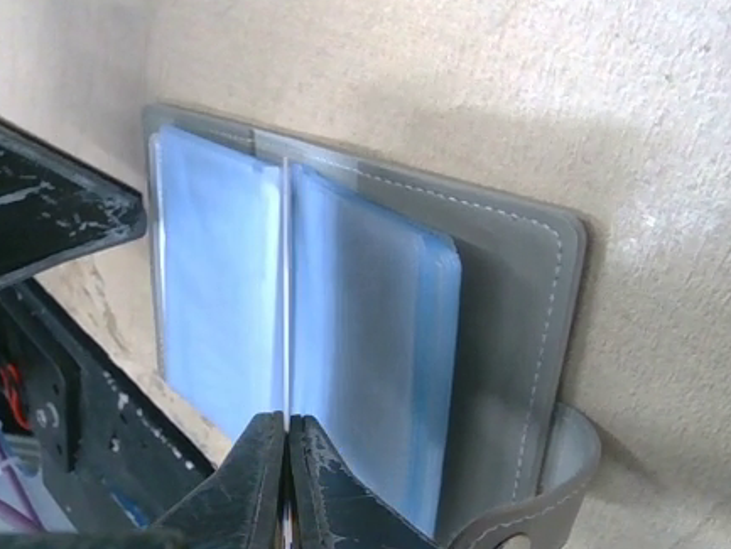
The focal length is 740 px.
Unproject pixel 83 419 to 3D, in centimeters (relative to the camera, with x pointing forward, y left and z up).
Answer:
(35.1, 14.1, -7.2)

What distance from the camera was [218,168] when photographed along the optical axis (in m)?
0.210

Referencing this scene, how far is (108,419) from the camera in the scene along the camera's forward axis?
1.092ft

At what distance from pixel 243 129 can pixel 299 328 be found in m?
0.059

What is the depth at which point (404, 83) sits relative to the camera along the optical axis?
0.550 feet

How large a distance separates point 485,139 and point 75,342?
25.6cm

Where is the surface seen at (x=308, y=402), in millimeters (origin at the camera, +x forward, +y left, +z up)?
(206, 17, -36)

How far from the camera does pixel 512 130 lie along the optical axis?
5.97 inches

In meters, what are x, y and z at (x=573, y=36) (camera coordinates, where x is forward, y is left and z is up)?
(0.138, -0.037, 0.043)

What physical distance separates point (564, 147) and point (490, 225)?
0.022 metres

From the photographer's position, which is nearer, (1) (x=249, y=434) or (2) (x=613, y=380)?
(1) (x=249, y=434)

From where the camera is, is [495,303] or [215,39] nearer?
[495,303]

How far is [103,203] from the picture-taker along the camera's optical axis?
0.728ft

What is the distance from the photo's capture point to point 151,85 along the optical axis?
243 mm

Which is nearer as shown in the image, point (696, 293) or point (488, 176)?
point (696, 293)

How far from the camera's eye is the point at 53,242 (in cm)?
21.8

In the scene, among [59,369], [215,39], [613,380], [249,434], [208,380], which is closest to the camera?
[249,434]

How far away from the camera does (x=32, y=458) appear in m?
0.419

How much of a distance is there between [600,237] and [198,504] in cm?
9.2

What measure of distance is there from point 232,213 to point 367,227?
0.175 feet

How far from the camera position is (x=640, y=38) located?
0.130 meters

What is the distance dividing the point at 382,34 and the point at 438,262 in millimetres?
54

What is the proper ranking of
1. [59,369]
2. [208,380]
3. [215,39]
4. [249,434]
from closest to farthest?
[249,434], [215,39], [208,380], [59,369]
